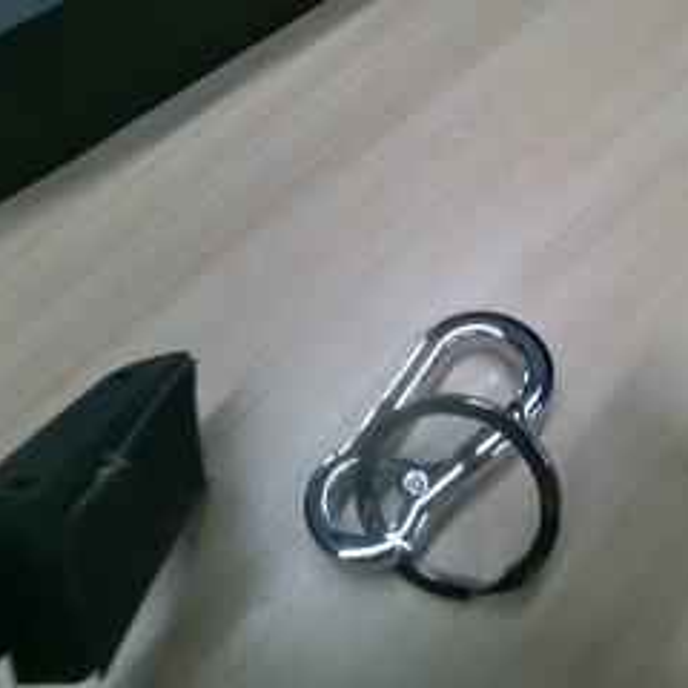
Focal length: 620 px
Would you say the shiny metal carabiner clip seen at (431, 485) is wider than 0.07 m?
nope
